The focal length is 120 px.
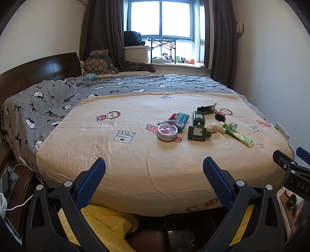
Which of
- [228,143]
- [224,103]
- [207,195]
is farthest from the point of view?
[224,103]

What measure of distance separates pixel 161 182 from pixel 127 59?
6.173 ft

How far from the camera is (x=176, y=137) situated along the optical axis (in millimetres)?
399

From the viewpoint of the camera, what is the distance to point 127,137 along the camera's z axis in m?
0.399

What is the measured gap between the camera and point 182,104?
63.7 cm

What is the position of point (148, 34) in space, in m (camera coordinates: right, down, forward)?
(-0.152, -1.898, 1.992)

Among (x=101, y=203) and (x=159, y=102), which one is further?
(x=159, y=102)

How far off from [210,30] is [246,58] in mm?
734

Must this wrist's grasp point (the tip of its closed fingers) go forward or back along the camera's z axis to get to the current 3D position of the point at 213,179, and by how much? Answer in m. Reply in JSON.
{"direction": "back", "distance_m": 0.044}

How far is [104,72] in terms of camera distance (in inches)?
61.39

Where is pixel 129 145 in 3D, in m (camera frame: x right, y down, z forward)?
(-0.083, 0.064, 0.368)

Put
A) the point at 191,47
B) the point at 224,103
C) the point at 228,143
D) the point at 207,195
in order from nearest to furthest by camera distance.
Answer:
the point at 207,195 → the point at 228,143 → the point at 224,103 → the point at 191,47

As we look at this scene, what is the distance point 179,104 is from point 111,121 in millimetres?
369

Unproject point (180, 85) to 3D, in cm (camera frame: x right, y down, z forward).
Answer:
(20.6, -32.6, 93.8)

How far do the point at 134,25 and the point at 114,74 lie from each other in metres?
1.433

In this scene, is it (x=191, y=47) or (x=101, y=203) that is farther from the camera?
(x=191, y=47)

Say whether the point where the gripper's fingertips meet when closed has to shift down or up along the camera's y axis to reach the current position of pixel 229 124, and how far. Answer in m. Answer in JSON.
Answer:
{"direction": "up", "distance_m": 0.039}

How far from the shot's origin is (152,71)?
66.38 inches

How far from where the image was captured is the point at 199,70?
171.2 centimetres

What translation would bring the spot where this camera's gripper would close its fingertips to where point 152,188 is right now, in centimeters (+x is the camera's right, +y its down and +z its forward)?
(-0.9, 12.8, 14.4)

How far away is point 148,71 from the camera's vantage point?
165.7cm

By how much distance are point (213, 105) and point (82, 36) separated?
2130mm

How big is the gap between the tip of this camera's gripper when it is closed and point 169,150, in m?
0.225

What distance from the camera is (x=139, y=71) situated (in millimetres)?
1636

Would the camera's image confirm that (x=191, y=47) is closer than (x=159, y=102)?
No

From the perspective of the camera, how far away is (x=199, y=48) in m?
1.796

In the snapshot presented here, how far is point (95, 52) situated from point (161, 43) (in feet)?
3.901
